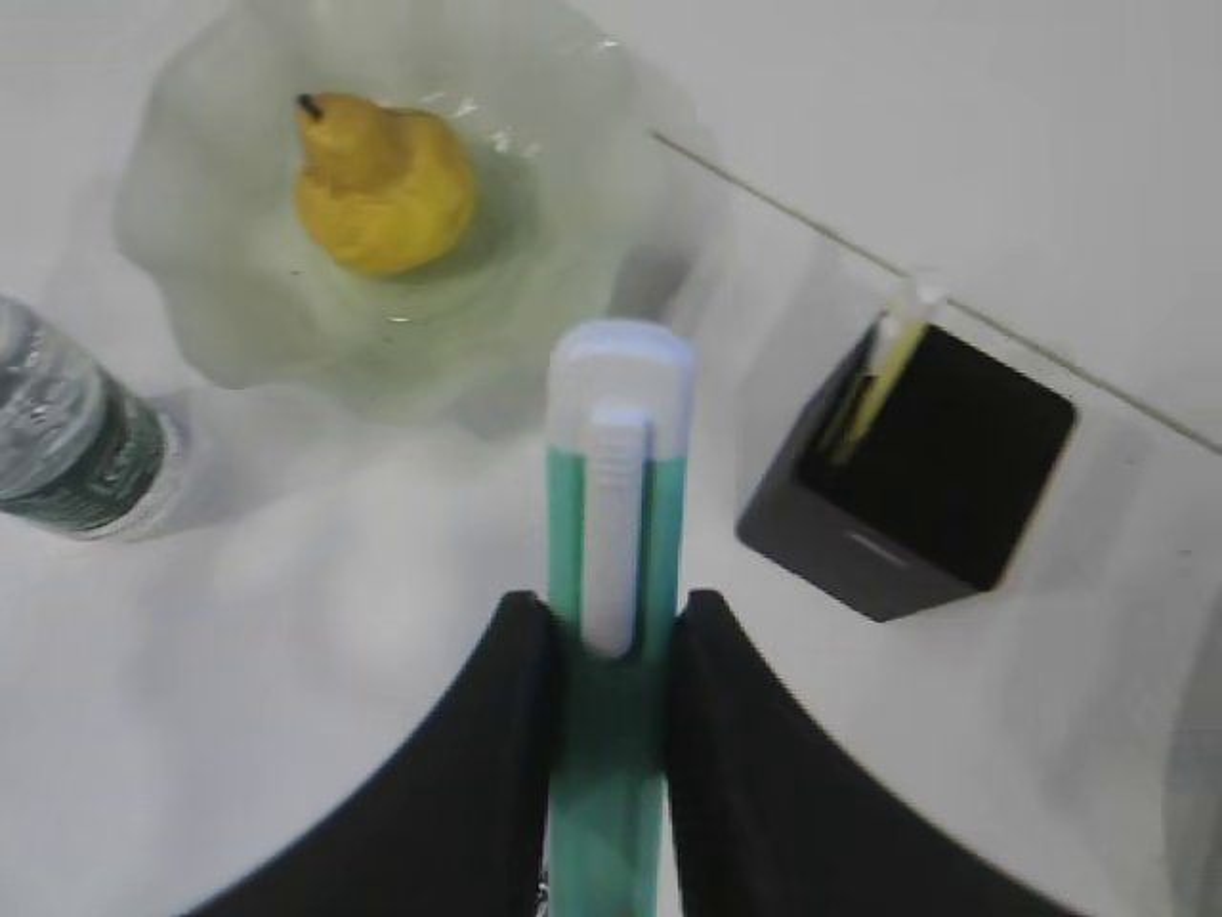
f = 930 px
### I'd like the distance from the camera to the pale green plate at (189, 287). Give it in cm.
Estimated at 38.1 centimetres.

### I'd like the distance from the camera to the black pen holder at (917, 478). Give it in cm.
Estimated at 32.3 centimetres.

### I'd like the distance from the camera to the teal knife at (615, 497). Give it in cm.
Estimated at 10.3 centimetres.

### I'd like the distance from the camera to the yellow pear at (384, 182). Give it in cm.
Estimated at 37.1 centimetres.

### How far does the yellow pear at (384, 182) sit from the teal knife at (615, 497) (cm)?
It comes to 30.1 centimetres.

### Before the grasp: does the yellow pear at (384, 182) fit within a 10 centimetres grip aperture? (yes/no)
Yes.

